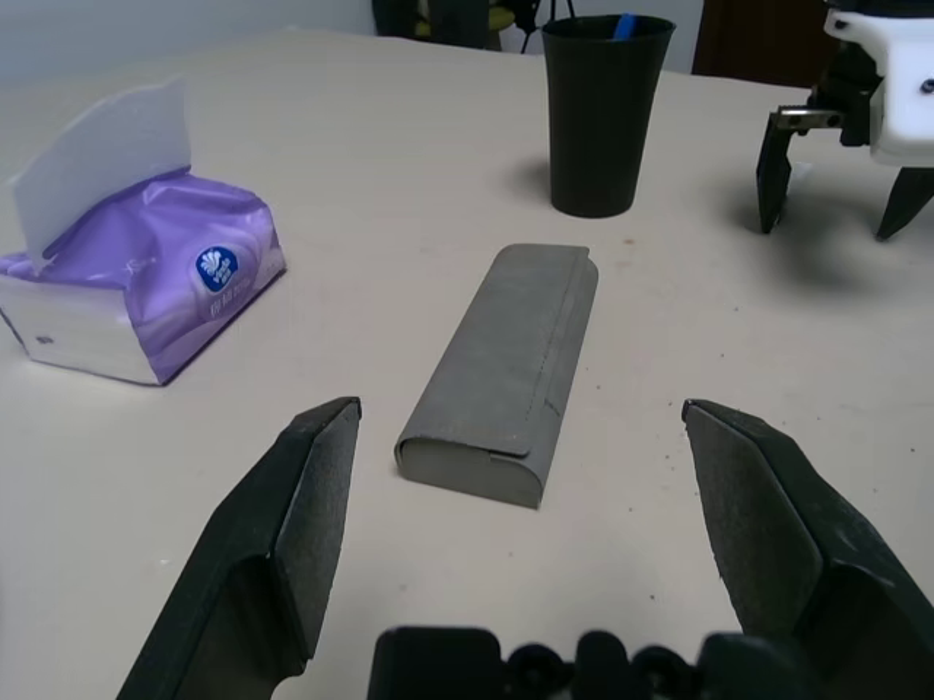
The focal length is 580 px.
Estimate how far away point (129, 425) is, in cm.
26.3
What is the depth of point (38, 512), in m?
0.23
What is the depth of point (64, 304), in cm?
26.4
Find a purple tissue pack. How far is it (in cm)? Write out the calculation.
Location: (148, 254)
Endpoints: (11, 328), (217, 182)
Span in pixels = √((217 - 11)² + (328 - 182)²) = 252 px
True span ≈ 12.7 cm
Depth = focal length · true span / span in pixels = 580 · 12.7 / 252 = 29.2 cm
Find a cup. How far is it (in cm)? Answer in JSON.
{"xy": [601, 76], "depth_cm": 33.3}
